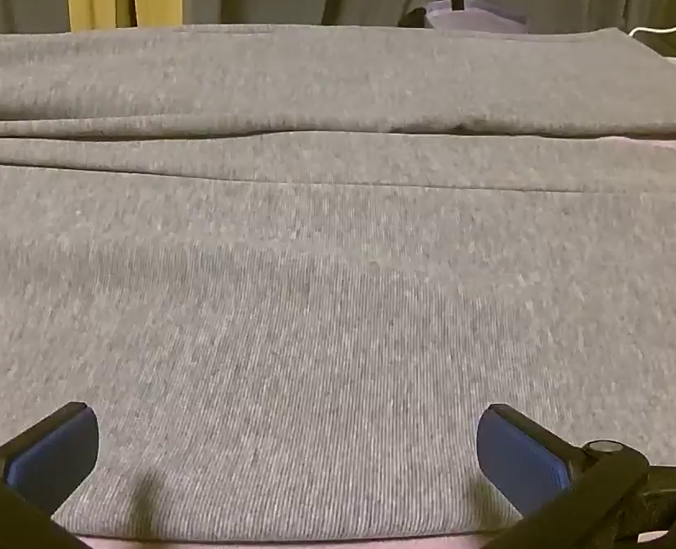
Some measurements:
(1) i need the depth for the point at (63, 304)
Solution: ~227 mm
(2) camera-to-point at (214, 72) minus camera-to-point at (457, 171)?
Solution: ~85 mm
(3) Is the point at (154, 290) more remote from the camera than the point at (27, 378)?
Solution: yes
